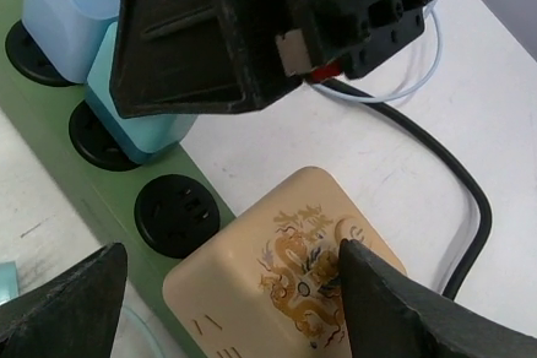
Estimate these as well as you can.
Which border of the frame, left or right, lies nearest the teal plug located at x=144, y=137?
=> Left.
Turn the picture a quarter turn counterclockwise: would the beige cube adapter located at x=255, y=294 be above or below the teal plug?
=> Above.
